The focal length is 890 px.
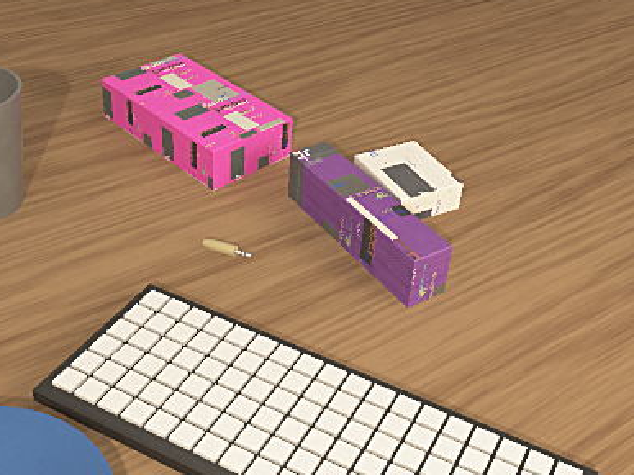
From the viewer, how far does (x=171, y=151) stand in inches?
33.71

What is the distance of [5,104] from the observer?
71.2cm

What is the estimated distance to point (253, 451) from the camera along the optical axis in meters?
0.576

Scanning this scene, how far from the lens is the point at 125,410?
1.952 ft

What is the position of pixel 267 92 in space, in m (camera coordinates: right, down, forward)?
(-0.054, -0.161, 0.989)

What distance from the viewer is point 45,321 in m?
0.681

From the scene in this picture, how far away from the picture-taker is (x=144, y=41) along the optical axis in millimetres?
1070

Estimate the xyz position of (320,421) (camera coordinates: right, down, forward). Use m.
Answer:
(0.002, 0.122, 0.596)

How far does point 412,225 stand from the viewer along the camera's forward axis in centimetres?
72.4

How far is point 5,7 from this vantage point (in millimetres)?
1121

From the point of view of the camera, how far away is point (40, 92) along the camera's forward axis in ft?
3.137

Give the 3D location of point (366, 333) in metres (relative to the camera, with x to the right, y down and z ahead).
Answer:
(0.038, 0.074, 0.691)
